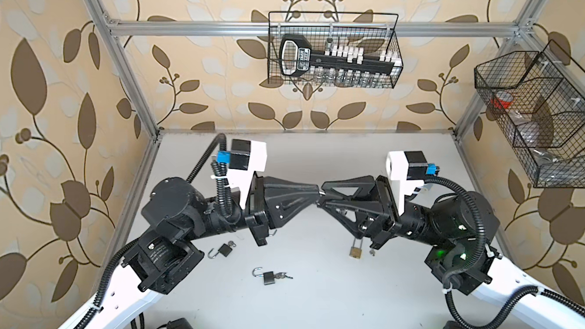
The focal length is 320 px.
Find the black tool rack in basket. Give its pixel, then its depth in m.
(296, 59), 0.866 m
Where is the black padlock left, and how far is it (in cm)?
(225, 249), 93.4 cm
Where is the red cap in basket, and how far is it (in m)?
(503, 100), 0.890 m
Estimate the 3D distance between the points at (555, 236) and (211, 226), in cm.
89.7
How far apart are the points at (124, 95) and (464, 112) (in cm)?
121.2
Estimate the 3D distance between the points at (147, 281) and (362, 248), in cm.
65.4
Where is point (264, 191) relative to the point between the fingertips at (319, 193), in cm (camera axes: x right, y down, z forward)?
-8.0, -0.5, -1.8
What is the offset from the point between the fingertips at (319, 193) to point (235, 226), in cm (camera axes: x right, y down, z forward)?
-12.2, 4.6, -1.1
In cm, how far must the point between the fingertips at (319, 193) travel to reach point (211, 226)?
16.3
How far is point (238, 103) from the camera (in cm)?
116.9
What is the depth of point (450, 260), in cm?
48.4
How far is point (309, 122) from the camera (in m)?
1.240
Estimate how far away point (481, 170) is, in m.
1.159
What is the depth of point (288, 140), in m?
1.234
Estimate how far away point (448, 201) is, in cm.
44.7
